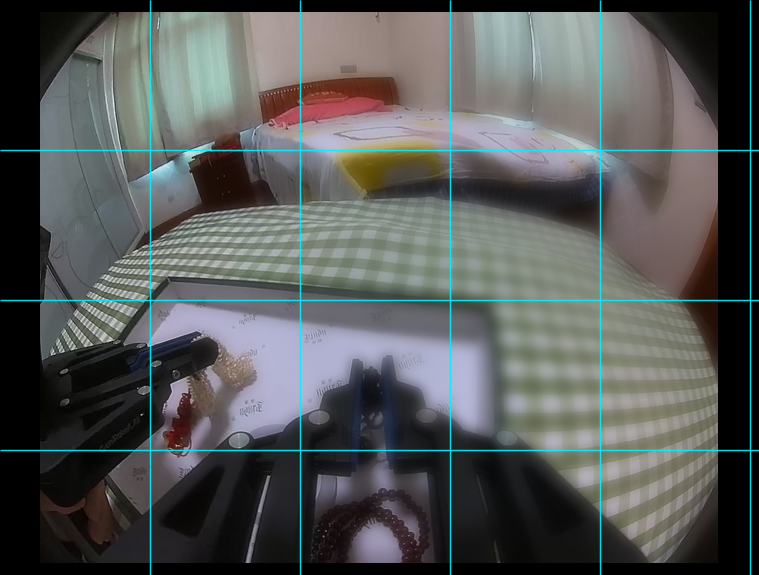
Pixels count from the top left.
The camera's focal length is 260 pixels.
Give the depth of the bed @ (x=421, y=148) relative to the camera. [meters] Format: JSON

{"answer_m": 0.442}

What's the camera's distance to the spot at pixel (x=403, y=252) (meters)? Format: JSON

{"answer_m": 0.264}

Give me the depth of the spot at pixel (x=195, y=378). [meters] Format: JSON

{"answer_m": 0.132}

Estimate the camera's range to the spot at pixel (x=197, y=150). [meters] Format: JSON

{"answer_m": 1.590}

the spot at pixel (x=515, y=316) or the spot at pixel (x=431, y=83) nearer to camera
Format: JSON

{"answer": "spot at pixel (x=515, y=316)"}

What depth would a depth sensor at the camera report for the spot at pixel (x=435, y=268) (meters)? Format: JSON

{"answer_m": 0.248}

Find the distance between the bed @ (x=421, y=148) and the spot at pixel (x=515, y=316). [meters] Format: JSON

{"answer_m": 0.401}

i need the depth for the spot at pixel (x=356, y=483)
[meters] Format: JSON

{"answer_m": 0.119}

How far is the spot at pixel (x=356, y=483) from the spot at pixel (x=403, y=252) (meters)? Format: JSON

{"answer_m": 0.215}

